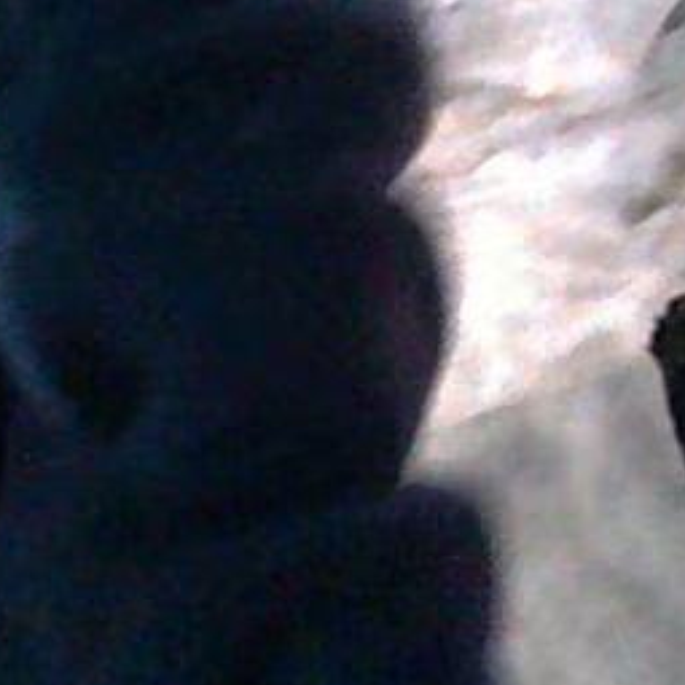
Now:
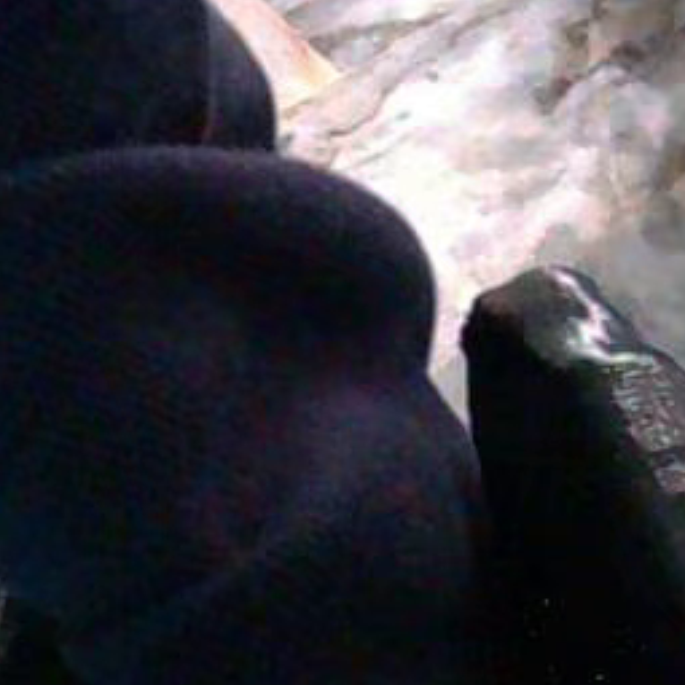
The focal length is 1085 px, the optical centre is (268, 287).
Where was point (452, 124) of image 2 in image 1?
[538, 204]
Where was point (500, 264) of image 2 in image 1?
[539, 348]
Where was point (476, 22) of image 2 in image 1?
[593, 118]
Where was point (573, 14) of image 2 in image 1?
out of view
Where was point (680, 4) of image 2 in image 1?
out of view
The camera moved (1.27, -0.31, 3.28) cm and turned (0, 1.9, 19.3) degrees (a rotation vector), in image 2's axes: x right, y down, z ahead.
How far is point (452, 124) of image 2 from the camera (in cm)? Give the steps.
Match in image 1: (538, 204)
Lens distortion: small
Without the rotation = (538, 204) rotated by (0, -1.9, -19.3) degrees = (459, 127)
Disparity in x = 459 - 452 = 7 px, too small to triangulate
Depth ≈ 104.6 cm
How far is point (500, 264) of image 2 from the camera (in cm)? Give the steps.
Match in image 1: (539, 348)
Lens distortion: small
Without the rotation = (539, 348) rotated by (0, -1.9, -19.3) degrees = (507, 261)
Disparity in x = 507 - 500 = 7 px, too small to triangulate
Depth ≈ 96.8 cm
